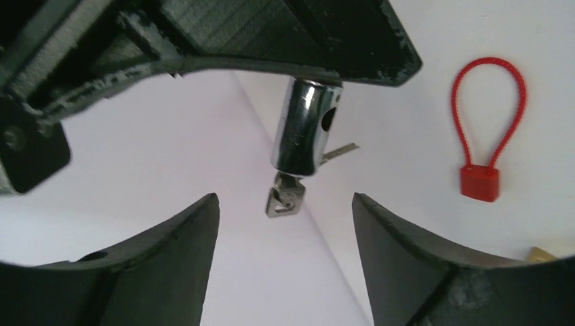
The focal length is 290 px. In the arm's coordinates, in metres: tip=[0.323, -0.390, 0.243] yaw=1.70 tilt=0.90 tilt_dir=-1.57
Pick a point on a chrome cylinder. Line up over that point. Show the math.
Chrome cylinder: at (312, 96)
Where the gripper would land: (490, 68)
Offset right in the image ≈ 0.005 m, ignoring height (the point only appears left of the landing spot because of the viewpoint)
Offset up in the image ≈ 0.059 m, ignoring height (the point only appears below the landing spot because of the viewpoint)
Image right, in the arm's axes = (cos(yaw), sin(yaw)) = (cos(1.70), sin(1.70)) = (-0.129, 0.992)
Image up, in the arm's axes = (-sin(yaw), cos(yaw)) = (-0.992, -0.129)
Move = offset right * image right + offset up * image up = 0.005 * (-0.129, 0.992) + 0.059 * (-0.992, -0.129) = (-0.059, -0.003) m
New position = tip + move = (0.323, -0.390) + (-0.059, -0.003) = (0.264, -0.393) m
Length of the move = sqrt((-0.059)^2 + (-0.003)^2) = 0.059 m
Lined up before moving (within 0.02 m)? 0.059 >= 0.02, so no
